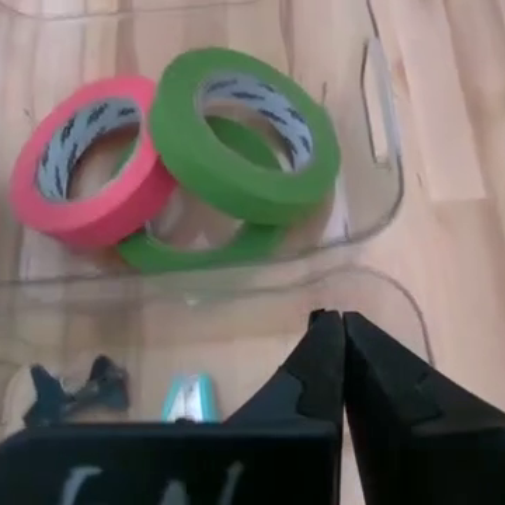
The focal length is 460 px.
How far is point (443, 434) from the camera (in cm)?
5.4
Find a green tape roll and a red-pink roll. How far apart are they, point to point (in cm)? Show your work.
Green tape roll: pixel (212, 76), depth ≈ 27.5 cm
Red-pink roll: pixel (91, 222), depth ≈ 25.5 cm
Offset across the image ≈ 11.1 cm
Depth offset = 27.5 − 25.5 = 2.0 cm
Straight-line distance = √(offset across the image² + depth offset²) = √(11.1² + 2.0²) = 11.3 cm
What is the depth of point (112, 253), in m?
0.307
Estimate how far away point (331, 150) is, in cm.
29.8
